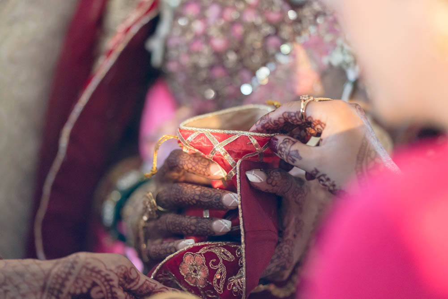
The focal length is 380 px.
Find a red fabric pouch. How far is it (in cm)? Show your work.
Pixel: (250, 219)
Opposite edges: (219, 296), (239, 106)
Size in pixels = √((239 − 219)² + (296 − 106)²) = 191 px
Actual size ≈ 18.8 cm
Distance from the camera = focal length × actual size / size in pixels = 380 × 18.8 / 191 = 37.4 cm
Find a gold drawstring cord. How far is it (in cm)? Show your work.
Pixel: (155, 154)
Opposite edges: (147, 178), (167, 135)
Size in pixels = √((167 − 147)² + (178 − 135)²) = 47 px
Actual size ≈ 5.2 cm
Distance from the camera = focal length × actual size / size in pixels = 380 × 5.2 / 47 = 42.0 cm
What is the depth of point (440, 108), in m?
0.477
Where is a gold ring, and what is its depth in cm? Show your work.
Pixel: (306, 102)
Opposite edges: (300, 110), (327, 97)
Size in pixels = √((327 − 300)² + (110 − 97)²) = 30 px
Actual size ≈ 2.8 cm
Distance from the camera = focal length × actual size / size in pixels = 380 × 2.8 / 30 = 35.5 cm
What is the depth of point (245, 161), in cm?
37.2
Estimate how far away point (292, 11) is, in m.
0.618
